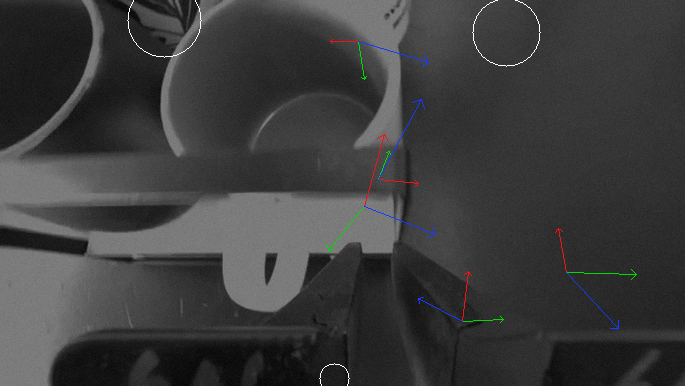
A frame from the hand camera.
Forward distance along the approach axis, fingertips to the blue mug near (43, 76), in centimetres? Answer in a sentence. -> It's 7.2 cm.
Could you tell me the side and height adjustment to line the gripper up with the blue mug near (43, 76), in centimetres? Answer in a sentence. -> Move the gripper 15.1 cm left and 5.3 cm up.
